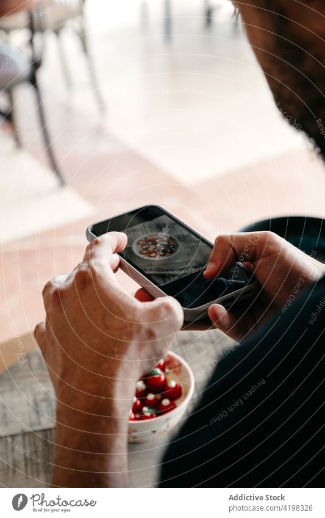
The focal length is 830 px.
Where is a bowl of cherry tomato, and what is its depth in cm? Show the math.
Pixel: (160, 399)
Endpoints: (135, 442), (183, 359)
Size in pixels = √((183 - 135)² + (442 - 359)²) = 96 px
Physical size ≈ 9.5 cm
Depth = focal length · physical size / size in pixels = 830 · 9.5 / 96 = 82.1 cm
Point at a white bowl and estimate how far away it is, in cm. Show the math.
Pixel: (174, 414)
Endpoints: (143, 441), (188, 365)
Size in pixels = √((188 - 143)² + (441 - 365)²) = 88 px
Physical size ≈ 8.5 cm
Depth = focal length · physical size / size in pixels = 830 · 8.5 / 88 = 80.2 cm
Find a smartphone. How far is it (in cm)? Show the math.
Pixel: (174, 261)
Endpoints: (103, 219), (241, 300)
Size in pixels = √((241 - 103)² + (300 - 219)²) = 160 px
Physical size ≈ 14.8 cm
Depth = focal length · physical size / size in pixels = 830 · 14.8 / 160 = 76.8 cm
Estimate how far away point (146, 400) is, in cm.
83.9
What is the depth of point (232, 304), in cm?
75.9
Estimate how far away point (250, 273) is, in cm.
78.0
